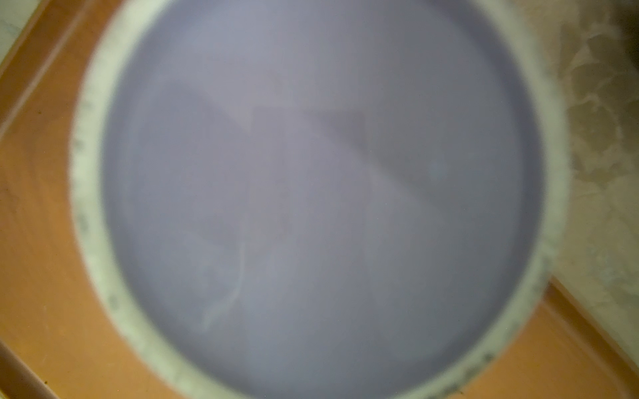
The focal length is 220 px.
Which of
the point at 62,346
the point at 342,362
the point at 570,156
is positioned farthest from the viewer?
the point at 62,346

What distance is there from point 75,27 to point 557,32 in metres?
0.25

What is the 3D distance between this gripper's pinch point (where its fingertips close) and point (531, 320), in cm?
12.1

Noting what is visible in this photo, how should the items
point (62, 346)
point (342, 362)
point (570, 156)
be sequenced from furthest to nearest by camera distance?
point (62, 346)
point (570, 156)
point (342, 362)

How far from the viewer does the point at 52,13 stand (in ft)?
0.38

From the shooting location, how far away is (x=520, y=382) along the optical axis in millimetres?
124

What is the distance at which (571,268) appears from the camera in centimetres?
12.1

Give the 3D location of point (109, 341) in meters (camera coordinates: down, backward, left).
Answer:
(0.083, -0.137, 0.126)

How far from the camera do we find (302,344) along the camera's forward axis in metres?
0.07

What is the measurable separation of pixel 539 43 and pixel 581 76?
1.04 inches

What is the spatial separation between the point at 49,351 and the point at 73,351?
0.02 m

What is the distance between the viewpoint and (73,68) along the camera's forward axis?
0.12 metres

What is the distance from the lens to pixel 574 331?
11.9 centimetres

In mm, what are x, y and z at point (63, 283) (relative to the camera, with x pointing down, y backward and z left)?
(50, -136, 153)

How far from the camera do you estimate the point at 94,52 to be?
4.83 inches

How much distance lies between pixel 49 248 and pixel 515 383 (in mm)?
280

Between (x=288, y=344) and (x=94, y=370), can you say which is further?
(x=94, y=370)

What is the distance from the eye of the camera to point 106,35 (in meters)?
0.12

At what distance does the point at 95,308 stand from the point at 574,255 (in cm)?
27.6

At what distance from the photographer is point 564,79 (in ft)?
0.37

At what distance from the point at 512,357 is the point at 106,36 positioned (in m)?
0.28

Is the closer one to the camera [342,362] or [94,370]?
[342,362]

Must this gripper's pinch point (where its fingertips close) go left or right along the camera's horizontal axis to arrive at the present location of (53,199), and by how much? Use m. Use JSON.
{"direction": "left", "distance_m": 0.153}

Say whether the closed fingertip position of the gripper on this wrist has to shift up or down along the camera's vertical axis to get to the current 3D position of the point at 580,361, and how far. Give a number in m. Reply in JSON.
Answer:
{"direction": "down", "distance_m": 0.033}

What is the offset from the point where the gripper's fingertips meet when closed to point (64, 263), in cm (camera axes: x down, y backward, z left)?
(-1.3, -4.0, 15.0)

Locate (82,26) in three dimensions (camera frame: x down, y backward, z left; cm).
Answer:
(-8.7, -12.2, 12.7)

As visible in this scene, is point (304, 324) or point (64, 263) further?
point (64, 263)
